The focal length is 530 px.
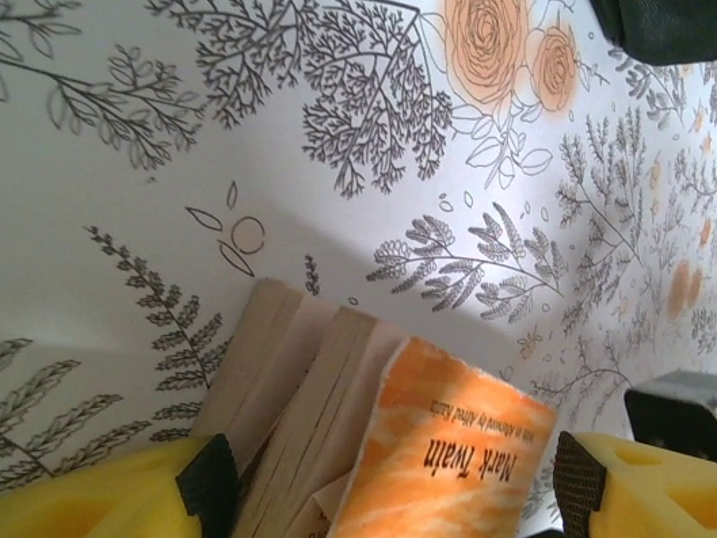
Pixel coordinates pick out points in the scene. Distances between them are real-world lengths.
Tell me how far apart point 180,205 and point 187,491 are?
0.046 meters

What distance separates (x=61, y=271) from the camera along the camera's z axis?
0.082 meters

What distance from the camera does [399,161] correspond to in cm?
12.8

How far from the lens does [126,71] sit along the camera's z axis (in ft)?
0.272

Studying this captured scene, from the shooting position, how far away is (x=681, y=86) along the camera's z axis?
0.260 meters

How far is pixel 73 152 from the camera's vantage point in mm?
80

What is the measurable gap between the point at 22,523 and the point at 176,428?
1.34 inches

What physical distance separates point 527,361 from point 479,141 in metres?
0.090

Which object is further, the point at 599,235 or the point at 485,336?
the point at 599,235

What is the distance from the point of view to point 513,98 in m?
0.157

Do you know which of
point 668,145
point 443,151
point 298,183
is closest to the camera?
point 298,183

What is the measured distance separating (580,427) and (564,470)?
178 mm

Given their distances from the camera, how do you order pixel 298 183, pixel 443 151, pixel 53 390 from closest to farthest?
pixel 53 390 < pixel 298 183 < pixel 443 151

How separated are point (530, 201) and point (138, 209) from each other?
129mm

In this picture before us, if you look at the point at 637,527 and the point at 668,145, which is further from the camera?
the point at 668,145

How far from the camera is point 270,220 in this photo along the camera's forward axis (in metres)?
0.106

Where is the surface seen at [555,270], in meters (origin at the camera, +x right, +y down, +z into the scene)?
(0.075, 0.001, 0.198)

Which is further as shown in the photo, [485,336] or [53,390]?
[485,336]

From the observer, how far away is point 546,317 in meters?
0.201

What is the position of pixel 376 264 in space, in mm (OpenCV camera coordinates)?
(4, -1, 129)

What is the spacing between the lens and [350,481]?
8.1 cm

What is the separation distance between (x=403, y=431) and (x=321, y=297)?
0.138 feet

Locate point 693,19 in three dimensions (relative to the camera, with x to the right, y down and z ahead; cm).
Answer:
(11.2, -8.3, 16.9)
